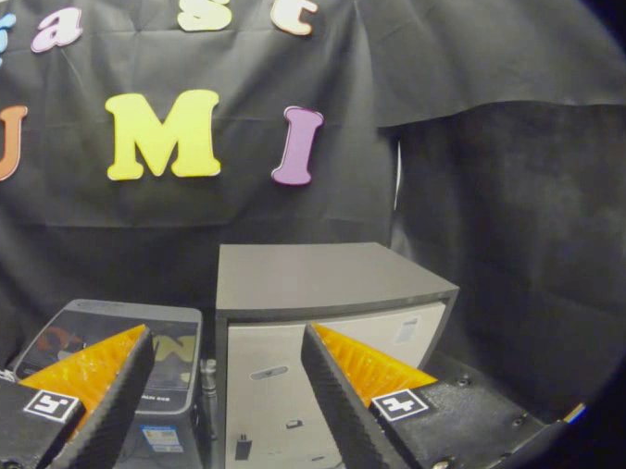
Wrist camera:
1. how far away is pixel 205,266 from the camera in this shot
0.857 meters
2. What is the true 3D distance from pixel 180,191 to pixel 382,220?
0.649 meters
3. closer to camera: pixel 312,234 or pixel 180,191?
pixel 180,191
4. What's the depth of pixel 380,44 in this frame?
0.854 meters
